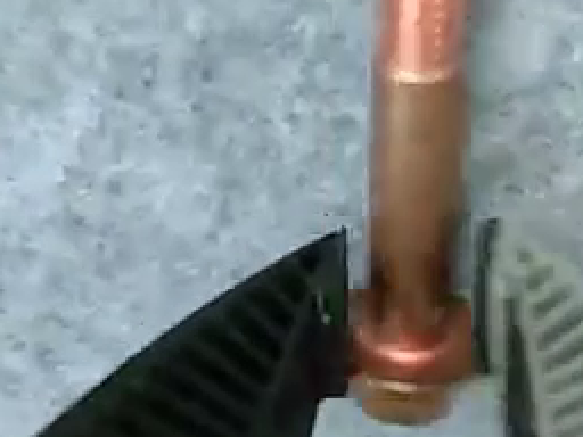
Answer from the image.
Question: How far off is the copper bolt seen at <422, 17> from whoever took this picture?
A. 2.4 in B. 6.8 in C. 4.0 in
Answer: C.

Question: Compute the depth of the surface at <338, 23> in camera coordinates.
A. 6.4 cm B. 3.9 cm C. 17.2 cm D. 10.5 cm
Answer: D.

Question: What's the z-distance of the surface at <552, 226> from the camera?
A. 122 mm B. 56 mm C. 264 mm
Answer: A.

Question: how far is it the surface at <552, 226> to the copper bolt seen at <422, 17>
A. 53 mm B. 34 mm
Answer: B.

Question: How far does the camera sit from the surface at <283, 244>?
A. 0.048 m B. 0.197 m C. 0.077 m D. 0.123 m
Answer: D.

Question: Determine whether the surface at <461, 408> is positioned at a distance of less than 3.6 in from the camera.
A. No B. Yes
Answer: A.

